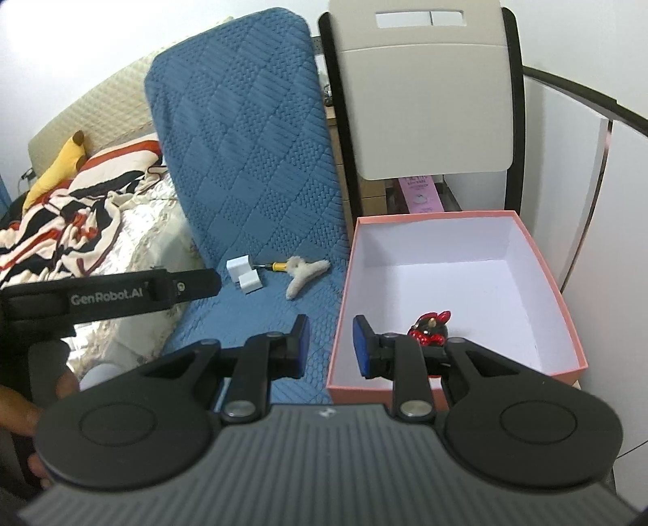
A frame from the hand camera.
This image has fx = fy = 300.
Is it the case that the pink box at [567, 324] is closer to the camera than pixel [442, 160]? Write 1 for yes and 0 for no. 1
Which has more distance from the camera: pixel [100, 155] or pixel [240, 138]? pixel [100, 155]
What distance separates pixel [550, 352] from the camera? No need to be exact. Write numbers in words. thirty-three centimetres
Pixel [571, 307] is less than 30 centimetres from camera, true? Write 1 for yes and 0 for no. 0
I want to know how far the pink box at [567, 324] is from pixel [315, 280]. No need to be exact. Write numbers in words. forty-four centimetres
